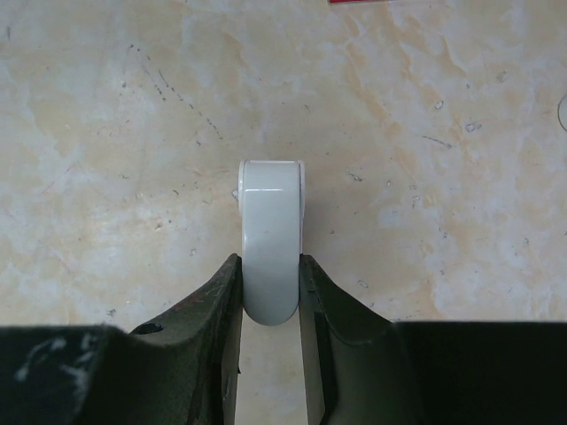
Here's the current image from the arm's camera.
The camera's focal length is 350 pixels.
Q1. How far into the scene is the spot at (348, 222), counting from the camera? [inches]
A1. Its depth is about 7.7 in.

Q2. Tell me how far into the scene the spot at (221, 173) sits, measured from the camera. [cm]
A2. It's roughly 18.7 cm from the lens.

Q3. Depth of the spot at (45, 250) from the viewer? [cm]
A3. Roughly 17.4 cm from the viewpoint.

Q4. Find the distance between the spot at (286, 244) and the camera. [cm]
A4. 13.2 cm from the camera.

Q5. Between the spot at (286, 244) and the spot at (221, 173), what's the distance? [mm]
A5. Somewhere around 73 mm.

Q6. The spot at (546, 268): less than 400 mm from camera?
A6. Yes

